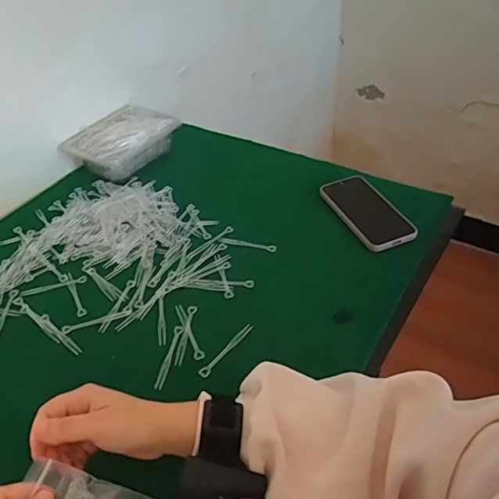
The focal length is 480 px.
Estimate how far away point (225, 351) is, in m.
0.558
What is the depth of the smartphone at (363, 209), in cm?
72.1
